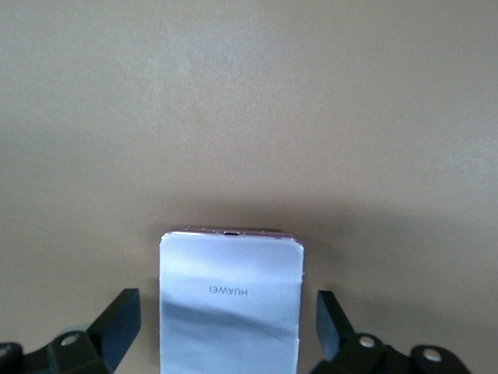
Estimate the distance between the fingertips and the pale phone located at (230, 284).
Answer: I'd put it at 2.0 centimeters.
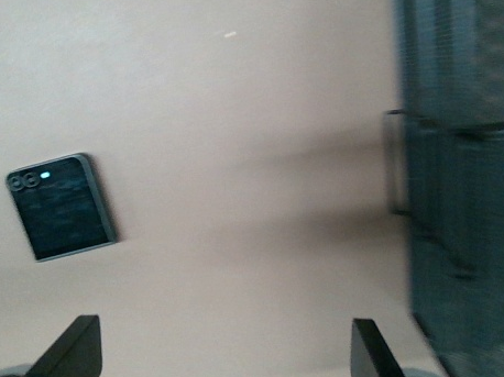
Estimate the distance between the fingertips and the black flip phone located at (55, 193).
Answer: I'd put it at 26.5 centimeters.
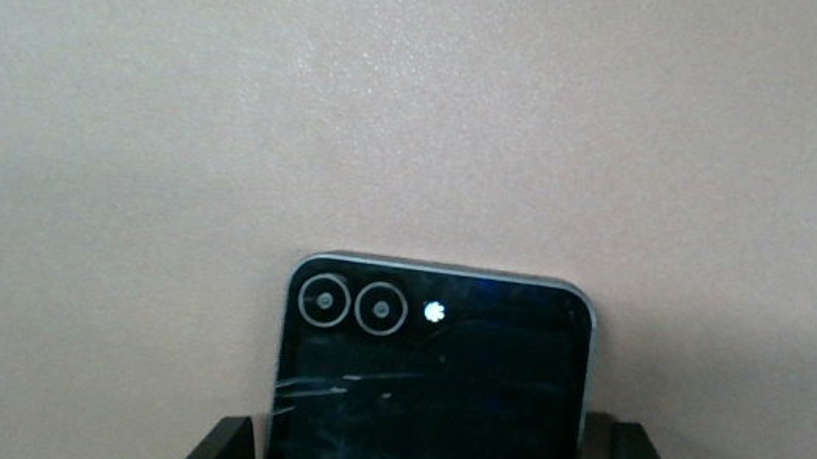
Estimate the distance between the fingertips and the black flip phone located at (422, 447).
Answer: I'd put it at 2.5 centimeters.
